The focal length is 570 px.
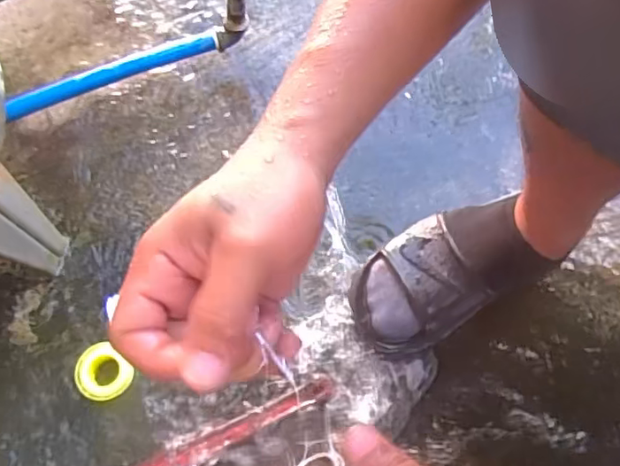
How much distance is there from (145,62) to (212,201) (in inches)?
17.47

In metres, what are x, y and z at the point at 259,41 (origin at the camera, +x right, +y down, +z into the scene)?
(-0.063, -0.238, 0.712)

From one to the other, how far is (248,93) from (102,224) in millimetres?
229

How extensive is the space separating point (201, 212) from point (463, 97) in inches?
20.38

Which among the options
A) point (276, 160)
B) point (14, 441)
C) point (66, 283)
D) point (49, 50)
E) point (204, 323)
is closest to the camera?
point (204, 323)

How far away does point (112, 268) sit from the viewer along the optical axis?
0.601 meters

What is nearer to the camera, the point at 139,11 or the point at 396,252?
the point at 396,252

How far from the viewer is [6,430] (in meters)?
0.537

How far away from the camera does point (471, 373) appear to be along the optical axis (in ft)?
1.880

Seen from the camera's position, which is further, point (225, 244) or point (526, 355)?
point (526, 355)

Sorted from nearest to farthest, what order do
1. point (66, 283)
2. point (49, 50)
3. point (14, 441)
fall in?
point (14, 441) → point (66, 283) → point (49, 50)

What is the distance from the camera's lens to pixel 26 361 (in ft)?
1.831

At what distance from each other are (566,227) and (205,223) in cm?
38.2

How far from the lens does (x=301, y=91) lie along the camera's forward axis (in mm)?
280

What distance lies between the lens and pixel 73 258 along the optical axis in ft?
1.982

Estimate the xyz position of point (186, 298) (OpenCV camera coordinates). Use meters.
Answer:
(-0.055, 0.029, 0.254)

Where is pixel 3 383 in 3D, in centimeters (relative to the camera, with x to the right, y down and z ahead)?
(-29.9, 14.6, 55.1)

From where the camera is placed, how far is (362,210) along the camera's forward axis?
63.3cm

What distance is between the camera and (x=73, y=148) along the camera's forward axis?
0.651m

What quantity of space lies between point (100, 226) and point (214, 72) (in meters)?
0.230

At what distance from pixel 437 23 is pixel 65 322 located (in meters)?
0.461

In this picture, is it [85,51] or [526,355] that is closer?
[526,355]

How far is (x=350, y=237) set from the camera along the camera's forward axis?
24.43 inches
